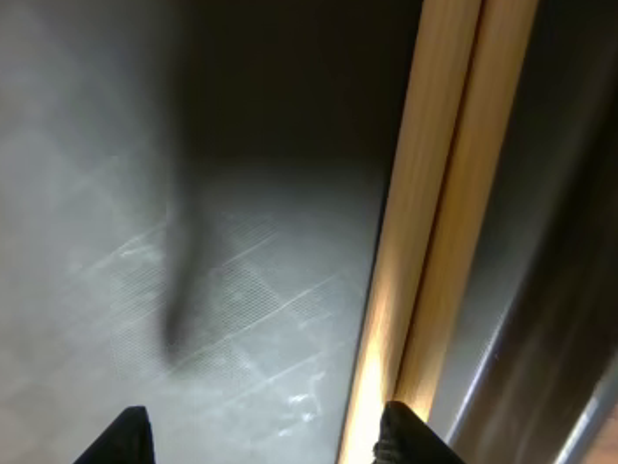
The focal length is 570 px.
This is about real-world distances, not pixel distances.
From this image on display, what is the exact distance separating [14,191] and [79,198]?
0.011m

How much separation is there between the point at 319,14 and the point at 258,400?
7.0cm

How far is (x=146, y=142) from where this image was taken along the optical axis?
87 mm

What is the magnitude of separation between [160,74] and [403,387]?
2.64 inches

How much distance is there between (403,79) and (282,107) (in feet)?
0.059

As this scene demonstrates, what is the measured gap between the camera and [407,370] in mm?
101

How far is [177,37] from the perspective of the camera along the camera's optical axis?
0.080 meters

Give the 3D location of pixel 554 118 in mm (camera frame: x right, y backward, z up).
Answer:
(36, -87, 17)

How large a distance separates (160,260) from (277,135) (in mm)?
30

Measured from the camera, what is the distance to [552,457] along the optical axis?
0.388ft

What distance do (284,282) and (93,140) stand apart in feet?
0.127

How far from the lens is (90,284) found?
0.098 meters

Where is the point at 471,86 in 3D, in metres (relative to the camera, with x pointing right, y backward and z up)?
(0.023, -0.081, 0.020)

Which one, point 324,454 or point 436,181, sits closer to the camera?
point 436,181

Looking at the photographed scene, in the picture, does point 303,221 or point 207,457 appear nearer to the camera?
point 303,221

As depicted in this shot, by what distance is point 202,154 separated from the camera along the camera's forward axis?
0.087 metres

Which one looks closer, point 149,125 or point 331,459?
point 149,125

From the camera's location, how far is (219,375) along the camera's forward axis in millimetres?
106

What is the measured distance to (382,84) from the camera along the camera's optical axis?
3.27 inches

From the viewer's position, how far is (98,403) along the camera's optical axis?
0.110 m

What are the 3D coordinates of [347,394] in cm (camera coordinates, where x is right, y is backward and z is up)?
(0.7, -10.8, -3.1)
